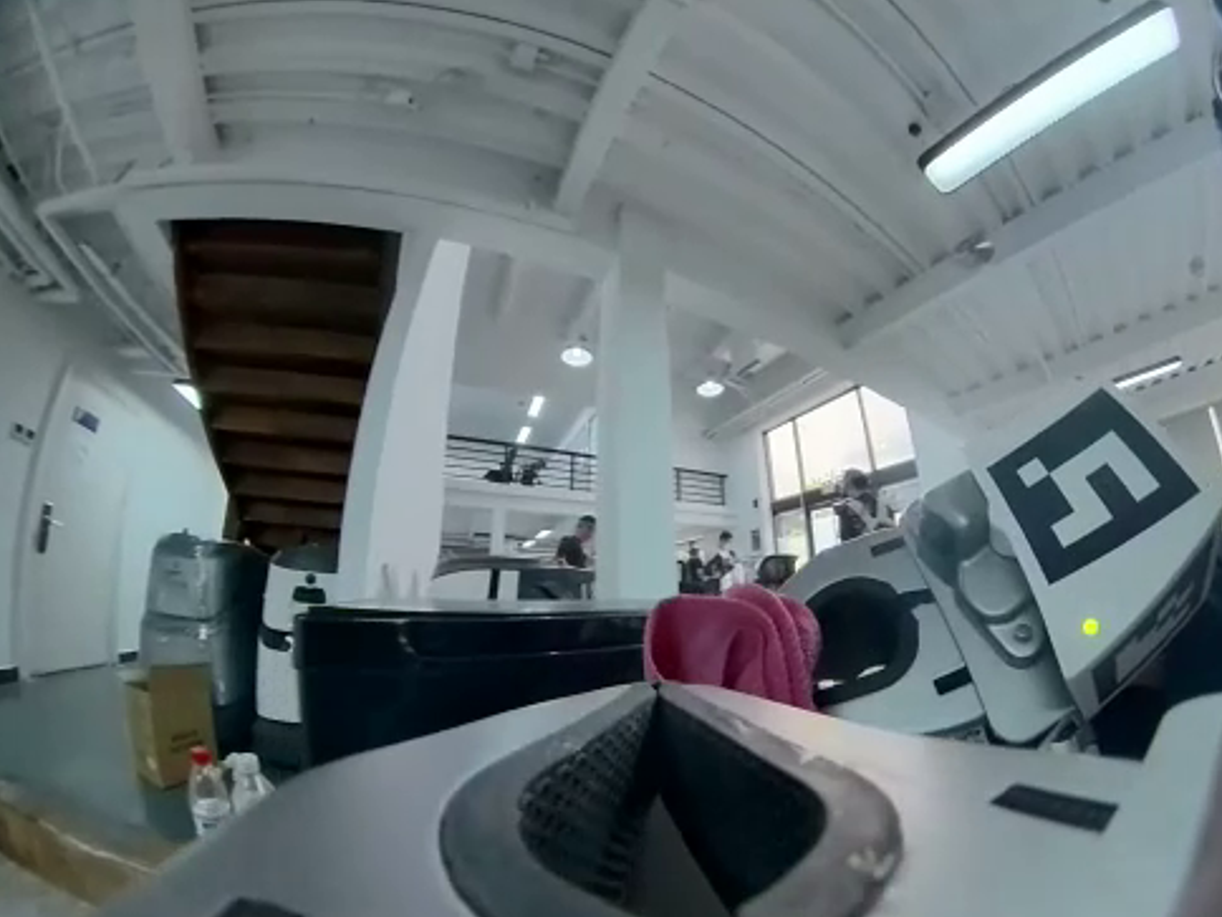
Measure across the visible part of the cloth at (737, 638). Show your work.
Actual size ≈ 6.9 cm
Edge pixels: (648, 621), (819, 654)
Apparent size = √((819 - 648)² + (654 - 621)²) = 174 px
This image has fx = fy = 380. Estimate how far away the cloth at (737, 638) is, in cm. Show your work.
Distance = focal length × actual size / apparent size = 380 × 6.9 / 174 = 15.1 cm
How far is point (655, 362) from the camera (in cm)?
144.2
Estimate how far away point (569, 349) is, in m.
6.283
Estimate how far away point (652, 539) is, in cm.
126.7
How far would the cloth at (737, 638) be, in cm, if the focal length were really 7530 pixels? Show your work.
Distance = focal length × actual size / apparent size = 7530 × 6.9 / 174 = 298.6 cm
